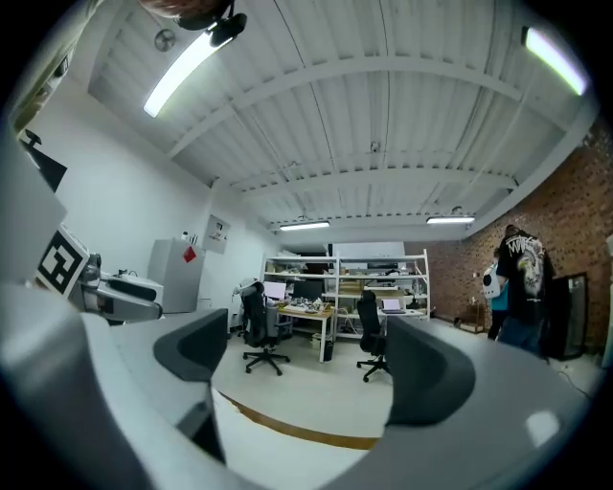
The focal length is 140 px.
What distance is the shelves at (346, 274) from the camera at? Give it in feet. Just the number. 8.4
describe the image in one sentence A fisheye wrist-camera view of a workshop or lab with a gripper in the foreground, desks, black office chairs and white shelving at the back, and people standing by a brick wall on the right.
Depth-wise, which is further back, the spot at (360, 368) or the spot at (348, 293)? spot at (348, 293)
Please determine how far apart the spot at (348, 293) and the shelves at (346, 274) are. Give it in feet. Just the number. 1.1
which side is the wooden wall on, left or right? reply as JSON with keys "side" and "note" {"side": "right", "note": "the wall on that side is brick, not wooden"}
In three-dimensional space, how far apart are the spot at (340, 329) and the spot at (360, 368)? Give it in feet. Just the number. 3.5
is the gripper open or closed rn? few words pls Open, jaws apart
